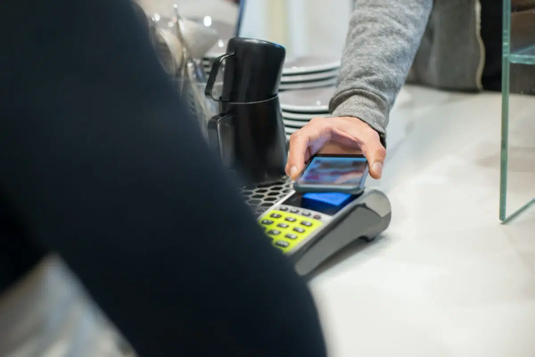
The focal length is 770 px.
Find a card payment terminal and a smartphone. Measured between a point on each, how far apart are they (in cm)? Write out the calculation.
Card payment terminal: at (323, 224), depth: about 76.0 cm
Smartphone: at (334, 174), depth: about 83.5 cm
Offset across the image: about 5.2 cm
Depth offset = 83.5 - 76.0 = 7.5 cm
Distance = sqrt(offset across the image^2 + depth offset^2) = sqrt(5.2^2 + 7.5^2) = 9.1 cm
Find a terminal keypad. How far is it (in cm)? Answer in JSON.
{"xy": [289, 226], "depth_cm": 76.4}
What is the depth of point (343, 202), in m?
0.78
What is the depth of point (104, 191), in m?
0.47
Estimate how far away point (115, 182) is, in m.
0.47
